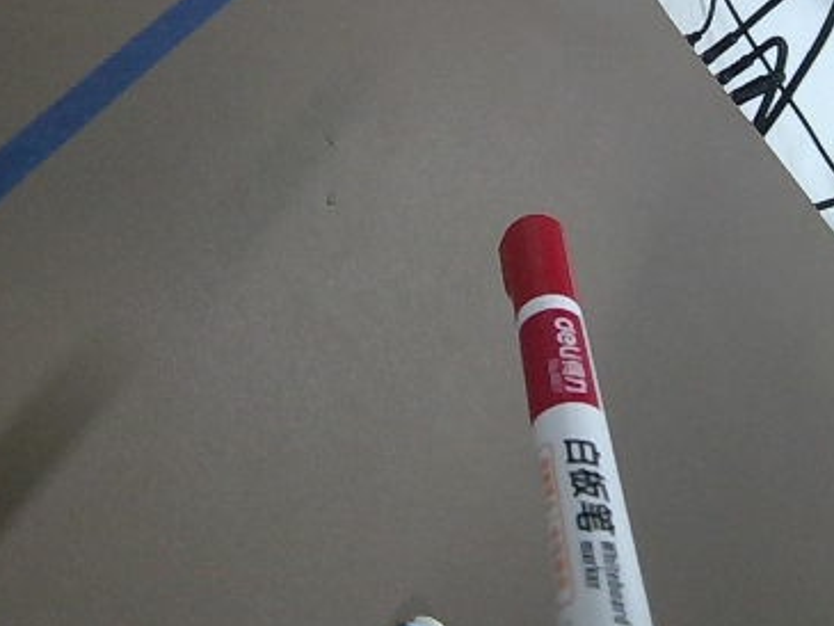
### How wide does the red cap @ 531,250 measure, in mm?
Width-wise, the red cap @ 531,250 comes in at 15 mm.

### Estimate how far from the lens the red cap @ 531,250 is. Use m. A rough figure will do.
The range from the camera to the red cap @ 531,250 is 0.23 m.

